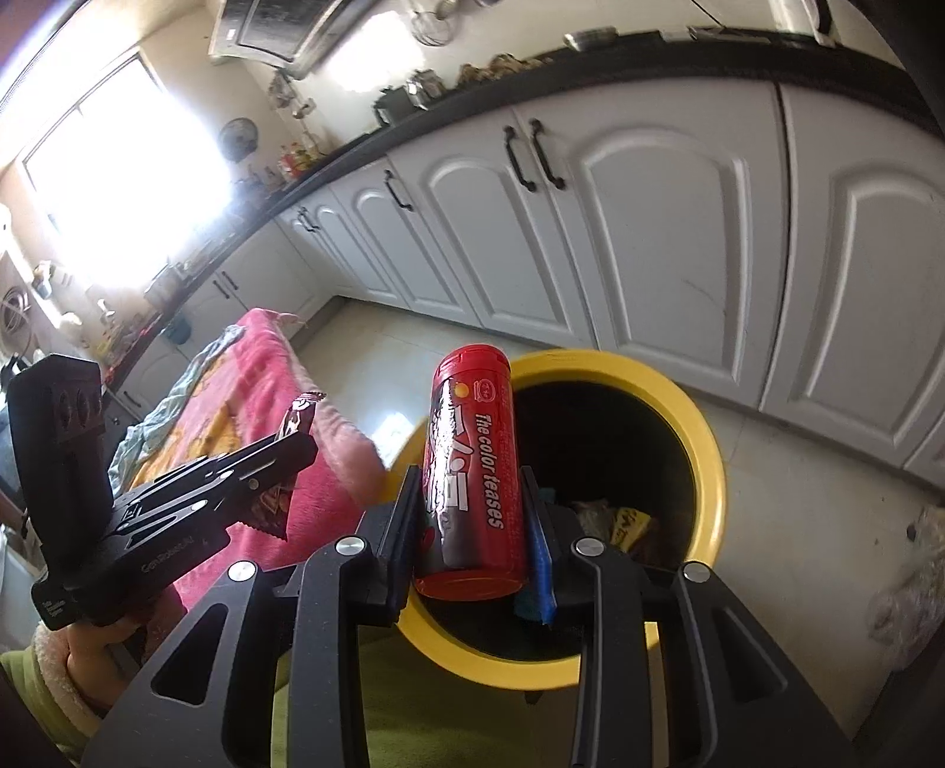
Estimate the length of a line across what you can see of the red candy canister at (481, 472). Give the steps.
Real size ≈ 2.9 cm
Endpoints: (423, 472), (518, 472)
Apparent size = 518 − 423 = 95 px
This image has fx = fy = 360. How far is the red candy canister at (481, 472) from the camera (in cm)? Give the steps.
Distance = focal length × real size ÷ apparent size = 360 × 2.9 ÷ 95 = 11.0 cm
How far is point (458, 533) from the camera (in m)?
0.091
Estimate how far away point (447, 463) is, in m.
0.106
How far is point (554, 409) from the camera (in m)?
0.343
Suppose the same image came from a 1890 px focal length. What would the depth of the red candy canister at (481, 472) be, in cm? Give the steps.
Distance = focal length × real size ÷ apparent size = 1890 × 2.9 ÷ 95 = 57.7 cm
